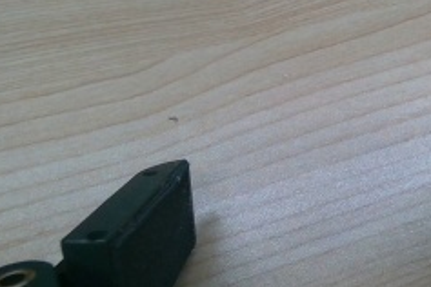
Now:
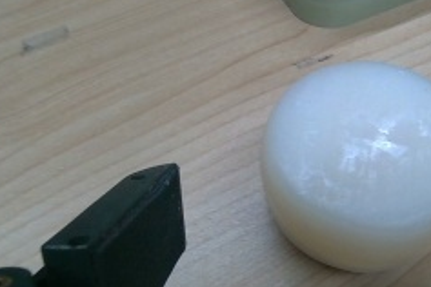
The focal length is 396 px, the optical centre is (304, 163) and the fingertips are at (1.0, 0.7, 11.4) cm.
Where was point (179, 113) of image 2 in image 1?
[418, 39]
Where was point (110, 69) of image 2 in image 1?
out of view
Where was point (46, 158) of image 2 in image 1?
[269, 63]
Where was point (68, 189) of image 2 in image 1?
[296, 100]
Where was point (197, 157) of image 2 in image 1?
out of view
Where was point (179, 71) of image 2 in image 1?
out of view
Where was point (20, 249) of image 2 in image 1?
[248, 155]
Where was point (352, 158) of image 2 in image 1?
out of view
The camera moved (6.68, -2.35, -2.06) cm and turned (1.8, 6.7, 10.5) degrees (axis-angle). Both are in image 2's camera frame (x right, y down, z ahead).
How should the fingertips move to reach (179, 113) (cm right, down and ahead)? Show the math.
Same point in image 1: (418, 39)
Lens distortion: small
Without the rotation = (418, 39) rotated by (-1.8, -6.7, -10.5) degrees = (346, 41)
Shift in x = 346 - 179 = 167 px
Pixels from centre = 346 - 304 = 42 px
Depth = (focal length * move right - pixels from centre * move ahead) / shift = (396 * 6.68 - 42 * (-2.06)) / 167 = (2645.28 - (-86.52)) / 167 = 2731.8 / 167 = 16.4 cm
Right of the camera = (x - centre x) * depth / focal length = (179 - 304) * 16.4 / 396 = -5.2 cm
Down from the camera = (y - centre y) * depth / focal length = (113 - 163) * 16.4 / 396 = -2.1 cm
Offset = (right, down, depth) - fingertips = (-5.2, -2.1, 16.4) - (1.0, 0.7, 11.4) = (-6.2, -2.8, 5.0) cm
If I closed now, would that point be between the fingertips? no
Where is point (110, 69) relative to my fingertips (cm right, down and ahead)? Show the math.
Same point in image 1: out of view, so can't triangulate
Depth ≈ 17.5 cm
Right of the camera = (x - centre x) * depth / focal length = (110 - 304) * 17.5 / 396 = -8.6 cm
Down from the camera = (y - centre y) * depth / focal length = (69 - 163) * 17.5 / 396 = -4.2 cm
Offset = (right, down, depth) - fingertips = (-8.6, -4.2, 17.5) - (1.0, 0.7, 11.4) = (-9.6, -4.9, 6.1) cm
If I closed now, would that point be between the fingertips? no
